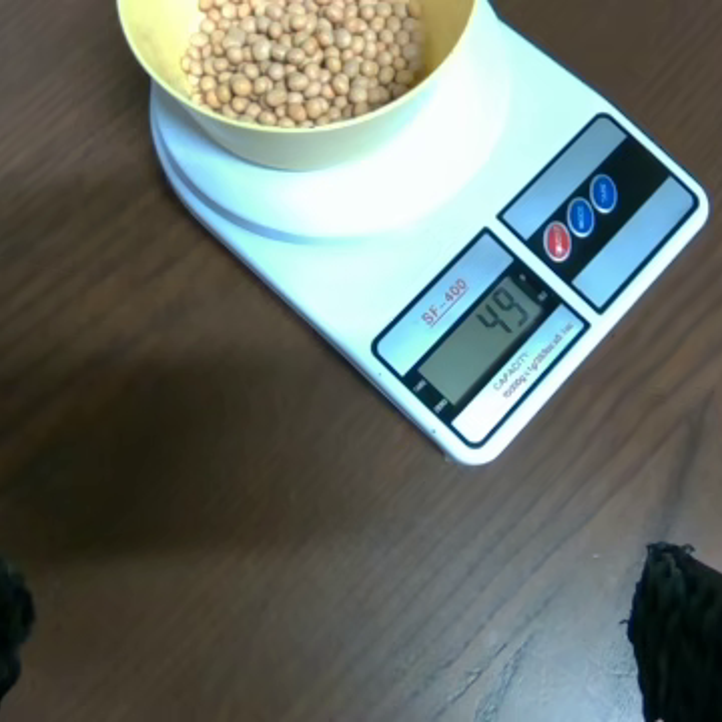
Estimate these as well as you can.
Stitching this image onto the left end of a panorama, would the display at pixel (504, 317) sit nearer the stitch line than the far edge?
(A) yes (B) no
(A) yes
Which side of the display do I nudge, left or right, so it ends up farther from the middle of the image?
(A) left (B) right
(A) left
